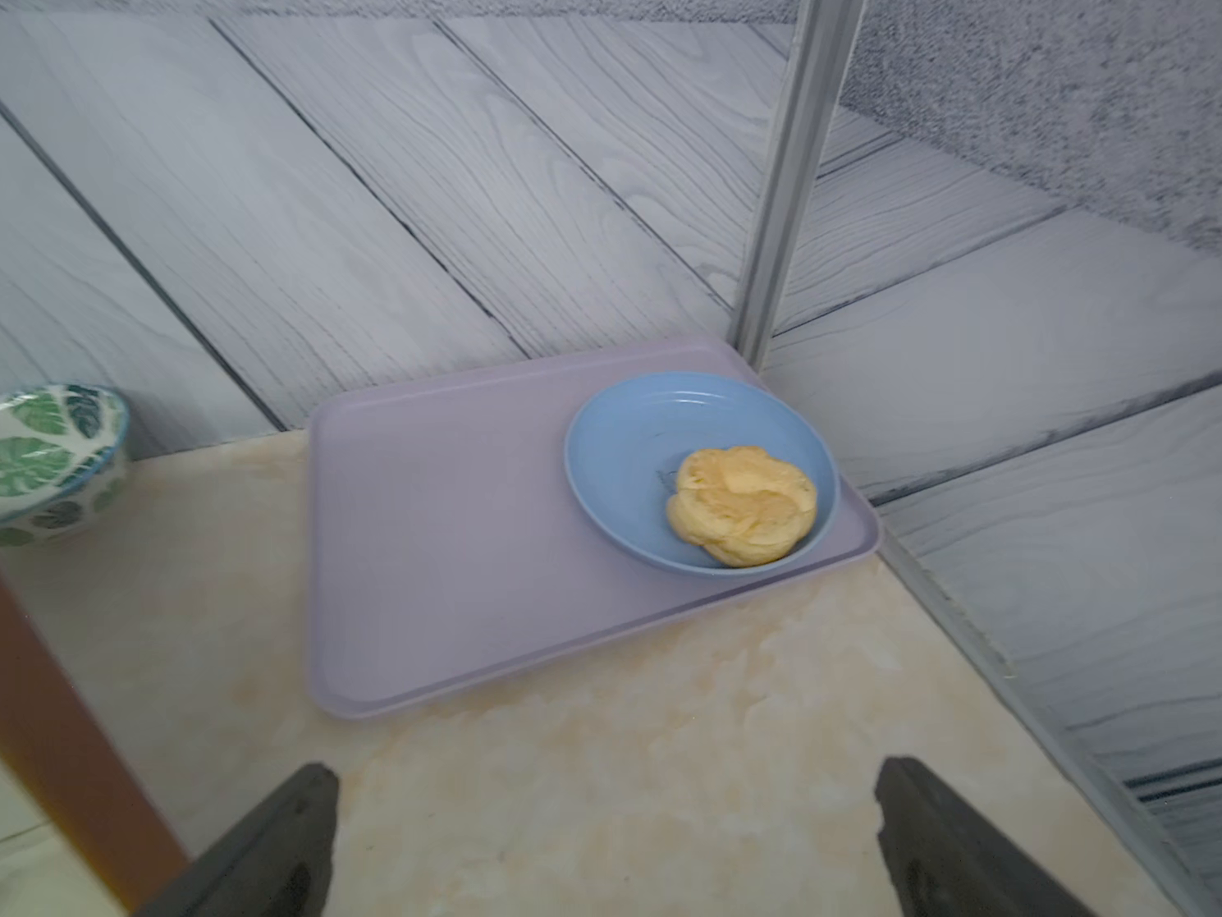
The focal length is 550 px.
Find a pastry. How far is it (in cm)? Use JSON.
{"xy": [742, 505], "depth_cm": 34.7}
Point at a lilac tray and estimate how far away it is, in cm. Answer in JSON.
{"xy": [439, 573], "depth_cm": 34.4}
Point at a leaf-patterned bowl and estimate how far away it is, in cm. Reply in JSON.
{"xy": [30, 462], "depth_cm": 36.1}
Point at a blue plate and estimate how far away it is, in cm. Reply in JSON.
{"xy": [635, 445], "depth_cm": 42.4}
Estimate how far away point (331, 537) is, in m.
0.359
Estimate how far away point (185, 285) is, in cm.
36.9
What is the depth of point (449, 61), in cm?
35.2
